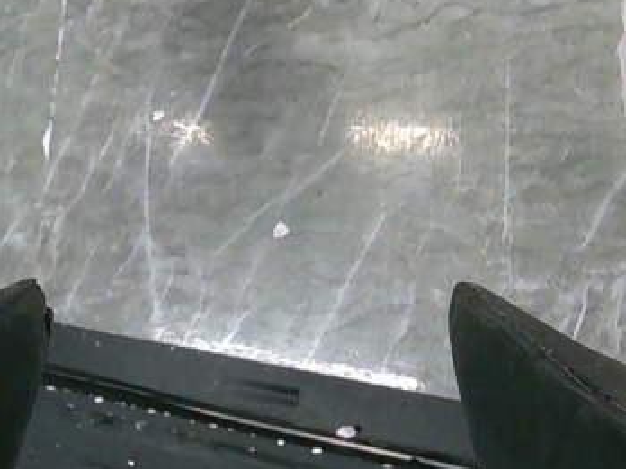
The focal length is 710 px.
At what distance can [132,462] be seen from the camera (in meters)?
0.41

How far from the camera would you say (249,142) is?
0.39 metres

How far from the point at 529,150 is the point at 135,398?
0.26 meters

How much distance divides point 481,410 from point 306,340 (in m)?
0.25

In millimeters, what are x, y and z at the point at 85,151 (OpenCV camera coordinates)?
(-144, -52, 437)

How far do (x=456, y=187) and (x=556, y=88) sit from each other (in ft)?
0.21

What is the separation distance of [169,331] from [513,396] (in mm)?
318

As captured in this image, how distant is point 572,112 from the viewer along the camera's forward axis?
330 mm

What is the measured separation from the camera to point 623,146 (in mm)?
321

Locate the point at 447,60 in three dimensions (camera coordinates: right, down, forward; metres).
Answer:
(0.066, -0.087, 0.353)

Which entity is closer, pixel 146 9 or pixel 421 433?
pixel 421 433

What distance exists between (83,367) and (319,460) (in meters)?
0.16

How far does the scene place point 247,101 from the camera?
0.39 m

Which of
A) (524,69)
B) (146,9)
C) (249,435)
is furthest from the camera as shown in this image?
(146,9)

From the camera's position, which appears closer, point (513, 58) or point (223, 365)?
point (513, 58)

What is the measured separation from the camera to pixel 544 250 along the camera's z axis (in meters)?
0.33

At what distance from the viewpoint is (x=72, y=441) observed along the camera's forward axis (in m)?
0.43

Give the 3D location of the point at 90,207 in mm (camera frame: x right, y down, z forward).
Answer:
(-139, -17, 433)

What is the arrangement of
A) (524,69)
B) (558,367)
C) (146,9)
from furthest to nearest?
1. (146,9)
2. (524,69)
3. (558,367)

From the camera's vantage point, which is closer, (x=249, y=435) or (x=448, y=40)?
(x=448, y=40)

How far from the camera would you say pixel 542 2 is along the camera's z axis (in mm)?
336

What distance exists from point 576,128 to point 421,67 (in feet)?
0.26

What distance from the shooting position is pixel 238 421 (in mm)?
389
